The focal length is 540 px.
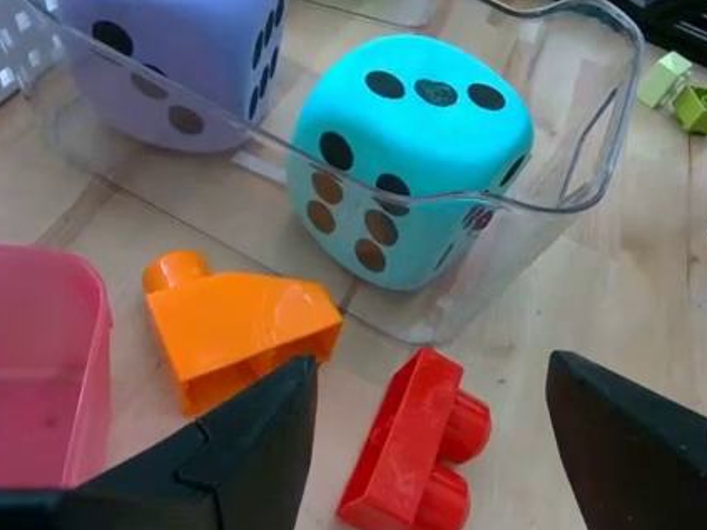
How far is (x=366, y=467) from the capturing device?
0.185 meters

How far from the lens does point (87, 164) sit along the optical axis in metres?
0.265

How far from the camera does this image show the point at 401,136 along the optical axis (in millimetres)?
196

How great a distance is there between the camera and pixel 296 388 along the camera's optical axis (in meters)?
0.088

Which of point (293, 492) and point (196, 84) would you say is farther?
point (196, 84)

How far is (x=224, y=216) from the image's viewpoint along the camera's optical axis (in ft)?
0.864

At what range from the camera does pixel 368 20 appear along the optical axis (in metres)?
0.397

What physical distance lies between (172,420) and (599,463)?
0.535 ft

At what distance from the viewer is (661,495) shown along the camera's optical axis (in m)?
0.066

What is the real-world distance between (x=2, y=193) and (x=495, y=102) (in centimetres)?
21.7

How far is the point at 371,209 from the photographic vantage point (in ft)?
0.698

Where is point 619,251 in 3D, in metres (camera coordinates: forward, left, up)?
(0.309, -0.157, 0.008)

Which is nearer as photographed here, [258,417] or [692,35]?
[258,417]

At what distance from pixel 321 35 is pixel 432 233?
22.3 cm

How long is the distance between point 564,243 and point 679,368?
0.089 meters

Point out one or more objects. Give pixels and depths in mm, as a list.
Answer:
- red brick [417, 450]: 181 mm
- orange brick [236, 328]: 197 mm

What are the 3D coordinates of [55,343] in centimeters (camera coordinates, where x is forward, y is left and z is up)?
(19.0, 10.1, -2.7)

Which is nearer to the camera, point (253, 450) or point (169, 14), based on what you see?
point (253, 450)
